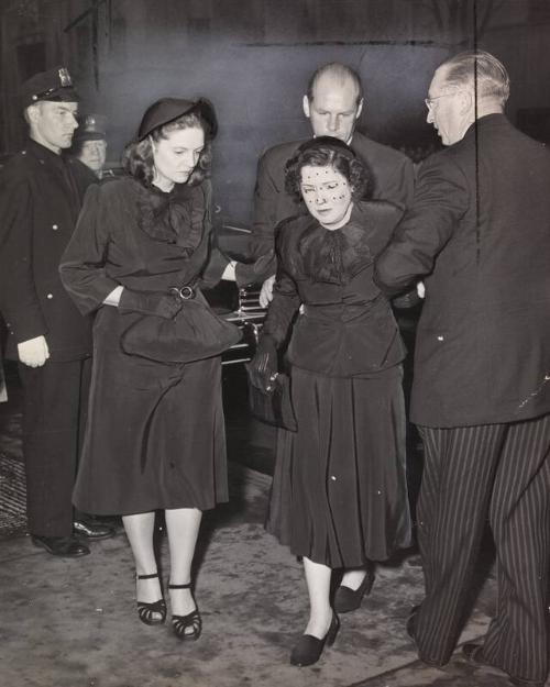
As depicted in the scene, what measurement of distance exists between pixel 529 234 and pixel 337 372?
889 millimetres

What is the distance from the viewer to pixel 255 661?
3.85m

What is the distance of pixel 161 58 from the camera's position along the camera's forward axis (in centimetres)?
1159

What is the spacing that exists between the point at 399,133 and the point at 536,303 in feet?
23.0

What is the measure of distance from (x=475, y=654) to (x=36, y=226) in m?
2.71

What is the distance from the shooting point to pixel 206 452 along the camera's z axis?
13.6 feet

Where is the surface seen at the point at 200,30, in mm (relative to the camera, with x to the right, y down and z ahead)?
(-829, -3499, 11438)

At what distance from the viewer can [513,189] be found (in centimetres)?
334

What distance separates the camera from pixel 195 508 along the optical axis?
13.7 feet

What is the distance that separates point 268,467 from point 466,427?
306 centimetres

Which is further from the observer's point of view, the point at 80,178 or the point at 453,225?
the point at 80,178

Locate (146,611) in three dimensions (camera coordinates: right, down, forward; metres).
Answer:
(-0.53, 1.10, 4.21)

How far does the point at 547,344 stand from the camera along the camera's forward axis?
3486 millimetres

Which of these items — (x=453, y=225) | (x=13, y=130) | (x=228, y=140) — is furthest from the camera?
(x=13, y=130)

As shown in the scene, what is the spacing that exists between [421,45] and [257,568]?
275 inches

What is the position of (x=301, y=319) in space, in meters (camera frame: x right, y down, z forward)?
(0.10, -0.09, 3.96)

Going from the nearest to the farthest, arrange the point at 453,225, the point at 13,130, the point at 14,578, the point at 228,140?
the point at 453,225, the point at 14,578, the point at 228,140, the point at 13,130

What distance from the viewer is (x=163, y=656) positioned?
3.91 meters

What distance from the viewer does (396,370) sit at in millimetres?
3941

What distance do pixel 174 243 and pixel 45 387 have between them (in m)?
1.32

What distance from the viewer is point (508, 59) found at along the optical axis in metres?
10.5

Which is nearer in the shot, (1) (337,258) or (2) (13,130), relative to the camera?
(1) (337,258)

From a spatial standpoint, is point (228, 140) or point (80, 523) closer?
point (80, 523)
